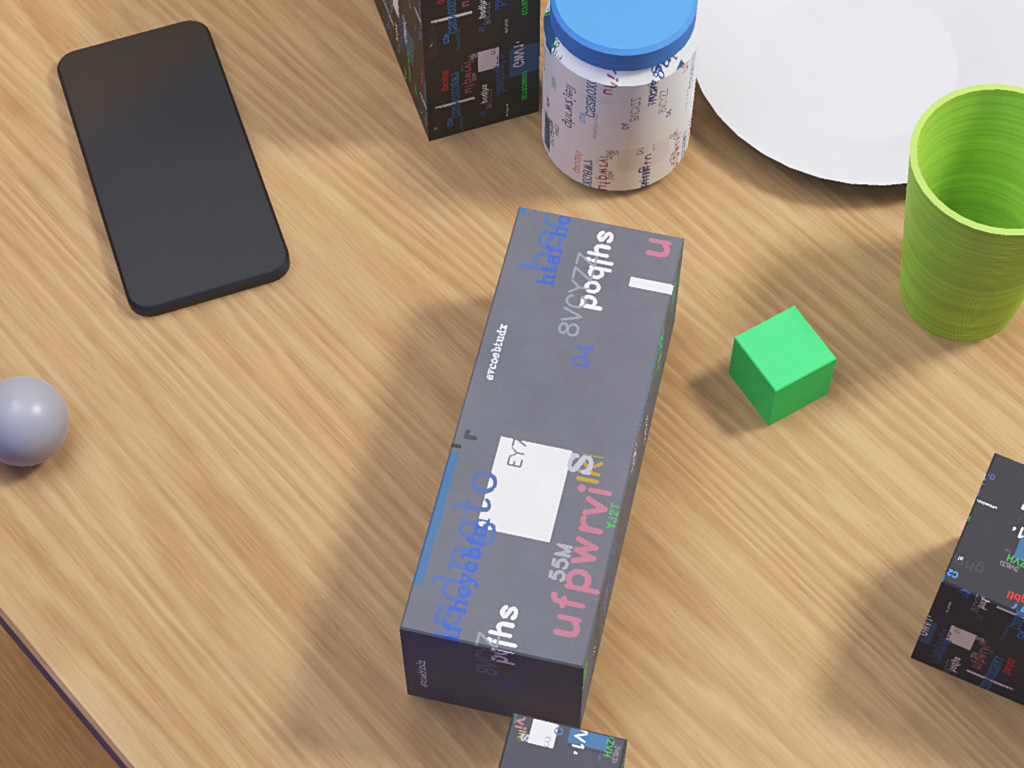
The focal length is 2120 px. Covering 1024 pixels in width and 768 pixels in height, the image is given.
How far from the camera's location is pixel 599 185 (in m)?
1.005

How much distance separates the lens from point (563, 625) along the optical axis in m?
0.825

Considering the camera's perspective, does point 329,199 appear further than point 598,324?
Yes

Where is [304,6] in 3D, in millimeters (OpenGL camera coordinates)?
(-105, 191, -1072)

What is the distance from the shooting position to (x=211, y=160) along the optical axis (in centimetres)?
101.4

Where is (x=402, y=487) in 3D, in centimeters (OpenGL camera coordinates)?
(-4.8, -4.6, -93.5)

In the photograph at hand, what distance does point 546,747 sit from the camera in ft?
2.267

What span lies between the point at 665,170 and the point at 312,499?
234mm

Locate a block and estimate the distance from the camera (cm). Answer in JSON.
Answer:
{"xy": [781, 365], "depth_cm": 92.8}

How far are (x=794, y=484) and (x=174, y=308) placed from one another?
295 millimetres

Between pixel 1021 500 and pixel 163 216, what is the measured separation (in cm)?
41.8

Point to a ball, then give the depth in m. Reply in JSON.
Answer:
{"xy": [31, 421], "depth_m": 0.911}

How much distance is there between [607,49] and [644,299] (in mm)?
113

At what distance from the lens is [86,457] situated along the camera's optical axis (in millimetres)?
943

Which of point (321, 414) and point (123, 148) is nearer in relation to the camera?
point (321, 414)

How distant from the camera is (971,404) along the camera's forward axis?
0.955 meters

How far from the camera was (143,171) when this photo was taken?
1.011m

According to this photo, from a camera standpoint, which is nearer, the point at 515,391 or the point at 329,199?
the point at 515,391

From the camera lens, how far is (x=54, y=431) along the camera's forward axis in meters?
0.918
